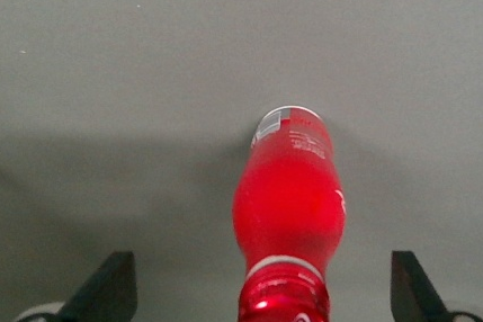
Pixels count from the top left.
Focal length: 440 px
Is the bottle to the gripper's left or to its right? Right
